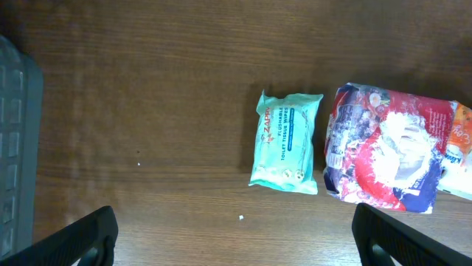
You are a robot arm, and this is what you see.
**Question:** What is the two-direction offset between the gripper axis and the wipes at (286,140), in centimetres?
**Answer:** Right by 5.8 centimetres and down by 5.8 centimetres.

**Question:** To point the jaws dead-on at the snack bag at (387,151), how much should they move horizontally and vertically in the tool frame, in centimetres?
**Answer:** Right by 16.3 centimetres and down by 5.9 centimetres.

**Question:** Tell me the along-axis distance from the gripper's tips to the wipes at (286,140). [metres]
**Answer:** 0.176 metres.

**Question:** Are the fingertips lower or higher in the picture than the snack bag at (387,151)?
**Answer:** Lower.

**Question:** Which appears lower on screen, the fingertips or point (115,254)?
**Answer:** Point (115,254).

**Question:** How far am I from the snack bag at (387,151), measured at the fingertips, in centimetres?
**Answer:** 23.1 centimetres.

